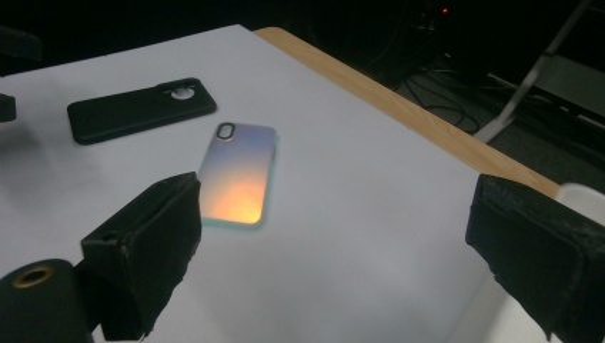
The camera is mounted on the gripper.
### Does the width of the iridescent phone case located at 239,175 exceed 7 inches?
A: No B: Yes
A: No

### Between the white case located at 581,196 and the iridescent phone case located at 239,175, how far is it?
A: 12 inches B: 4 inches C: 3 inches D: 7 inches
A: 12 inches

### Tell me how far into the scene the iridescent phone case located at 239,175 sits, measured from the camera.
A: 6 inches B: 3 inches C: 27 inches D: 13 inches
D: 13 inches

